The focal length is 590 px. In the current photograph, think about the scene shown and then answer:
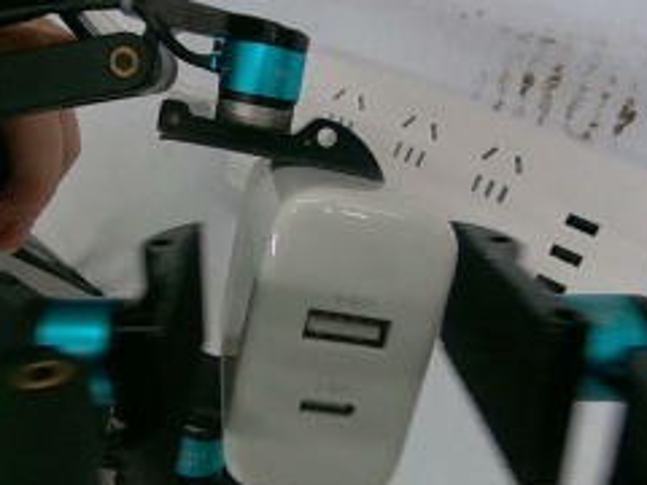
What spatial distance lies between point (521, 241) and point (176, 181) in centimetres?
23.5

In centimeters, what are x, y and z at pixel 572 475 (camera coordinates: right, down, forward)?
(11.2, 10.5, 27.8)

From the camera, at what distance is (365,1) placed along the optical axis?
332 millimetres

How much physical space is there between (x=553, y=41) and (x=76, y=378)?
10.97 inches

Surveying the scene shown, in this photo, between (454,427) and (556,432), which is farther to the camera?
(454,427)

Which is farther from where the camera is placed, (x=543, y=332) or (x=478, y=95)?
(x=478, y=95)

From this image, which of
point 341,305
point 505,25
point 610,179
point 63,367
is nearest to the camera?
point 63,367

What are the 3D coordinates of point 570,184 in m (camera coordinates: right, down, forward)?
(0.101, -0.024, 0.254)

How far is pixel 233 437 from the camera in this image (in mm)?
97

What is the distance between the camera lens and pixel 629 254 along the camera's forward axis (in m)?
0.243

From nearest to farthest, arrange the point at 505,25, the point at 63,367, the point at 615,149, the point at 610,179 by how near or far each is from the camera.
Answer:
1. the point at 63,367
2. the point at 610,179
3. the point at 615,149
4. the point at 505,25

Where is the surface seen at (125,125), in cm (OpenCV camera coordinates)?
(-14.9, -8.8, 42.5)

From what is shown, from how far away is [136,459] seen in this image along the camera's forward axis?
3.48 inches

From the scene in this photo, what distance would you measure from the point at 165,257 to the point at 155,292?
0.70 inches

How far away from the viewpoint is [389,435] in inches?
4.03

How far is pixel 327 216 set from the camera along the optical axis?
8.8 centimetres

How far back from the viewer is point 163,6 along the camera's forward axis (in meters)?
0.119

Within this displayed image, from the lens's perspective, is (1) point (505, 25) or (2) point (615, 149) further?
(1) point (505, 25)

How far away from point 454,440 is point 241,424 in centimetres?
23.4

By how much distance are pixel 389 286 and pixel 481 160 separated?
0.193 meters

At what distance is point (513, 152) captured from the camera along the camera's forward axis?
0.869 ft

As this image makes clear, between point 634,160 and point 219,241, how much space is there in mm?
234

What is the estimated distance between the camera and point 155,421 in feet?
0.284
